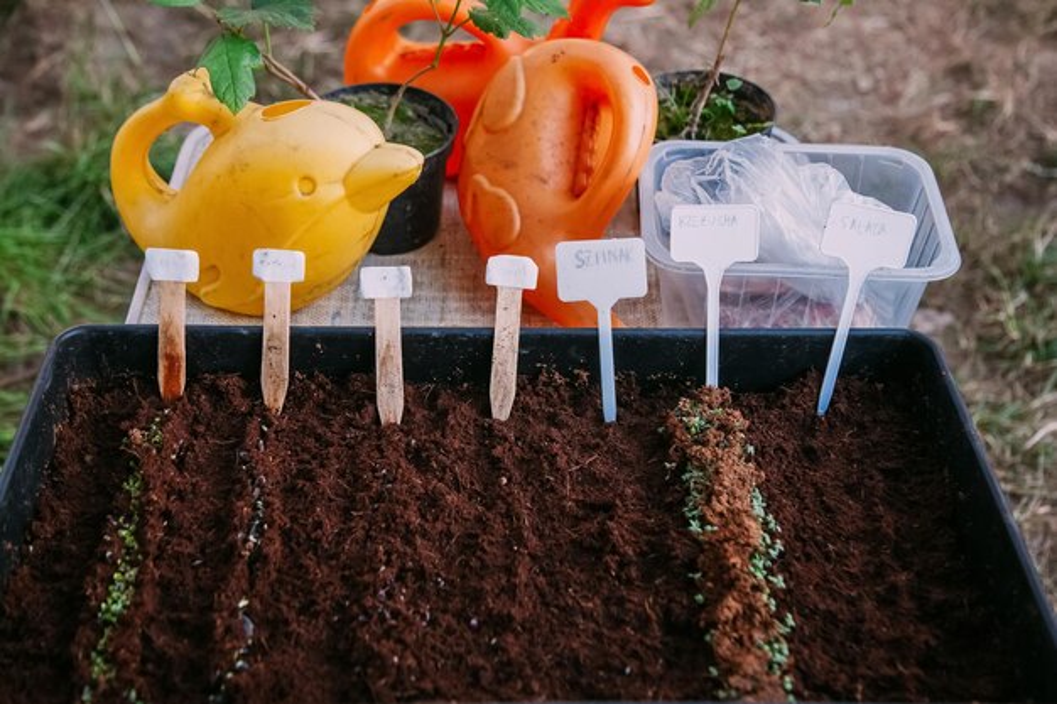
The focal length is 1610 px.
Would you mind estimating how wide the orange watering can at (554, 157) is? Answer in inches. 4.1in
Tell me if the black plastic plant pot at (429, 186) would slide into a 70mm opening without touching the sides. No
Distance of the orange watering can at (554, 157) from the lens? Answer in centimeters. 97.2cm
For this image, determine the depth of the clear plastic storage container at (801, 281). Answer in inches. 37.0in
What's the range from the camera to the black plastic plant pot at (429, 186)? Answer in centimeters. 102.1cm
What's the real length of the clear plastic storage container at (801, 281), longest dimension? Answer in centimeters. 17.9cm
